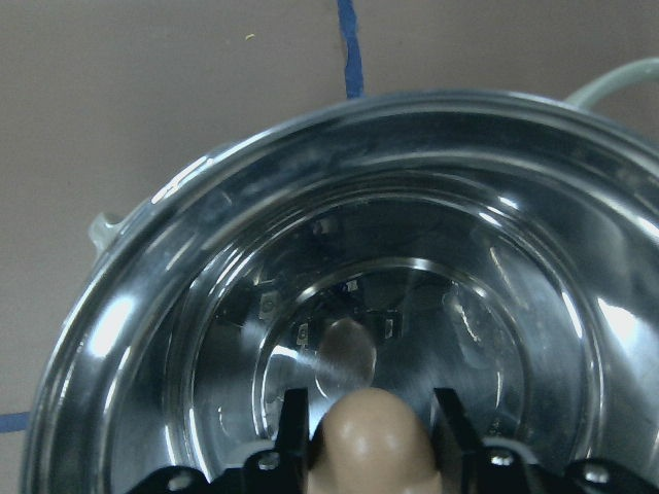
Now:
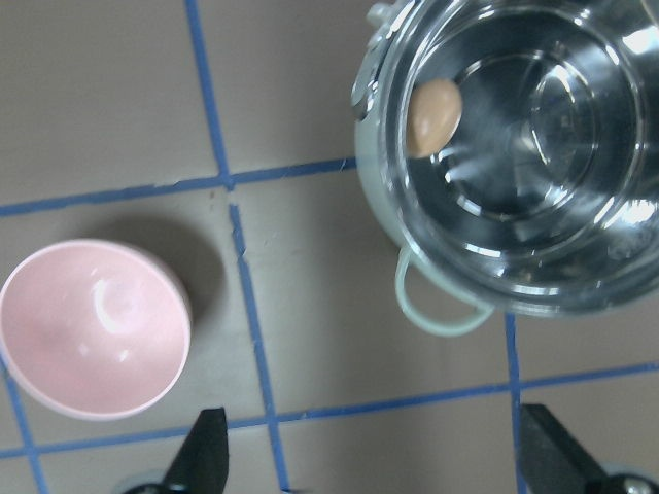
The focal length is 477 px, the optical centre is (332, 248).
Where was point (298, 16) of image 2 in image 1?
[62, 186]
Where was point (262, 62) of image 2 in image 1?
[5, 252]
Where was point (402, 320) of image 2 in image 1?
out of view
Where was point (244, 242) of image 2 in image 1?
out of view
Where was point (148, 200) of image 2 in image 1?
out of view
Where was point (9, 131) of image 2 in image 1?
out of view
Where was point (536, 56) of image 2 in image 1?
[420, 269]
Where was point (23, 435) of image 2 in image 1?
out of view
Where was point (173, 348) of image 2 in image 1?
out of view
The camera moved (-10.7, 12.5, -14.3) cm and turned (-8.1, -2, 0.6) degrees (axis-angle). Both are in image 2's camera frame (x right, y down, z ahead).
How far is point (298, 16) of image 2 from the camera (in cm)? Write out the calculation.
In image 1: (62, 186)
Lens distortion: small
Without the rotation = (62, 186) rotated by (8.1, 2, -0.6) degrees = (75, 120)
Shift in x = 75 - 298 = -223 px
Pixels from centre = 75 - 332 = -257 px
Depth = (focal length · move right - pixels from centre · move ahead) / shift = (477 · (-10.7) - (-257) · (-14.3)) / (-223) = (-5103.9 - 3675.1) / (-223) = -8779 / (-223) = 39.4 cm
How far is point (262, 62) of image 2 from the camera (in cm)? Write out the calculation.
In image 1: (5, 252)
Lens distortion: small
Without the rotation = (5, 252) rotated by (8.1, 2, -0.6) degrees = (26, 188)
Shift in x = 26 - 262 = -236 px
Pixels from centre = 26 - 332 = -306 px
Depth = (focal length · move right - pixels from centre · move ahead) / shift = (477 · (-10.7) - (-306) · (-14.3)) / (-236) = (-5103.9 - 4375.8) / (-236) = -9479.7 / (-236) = 40.2 cm
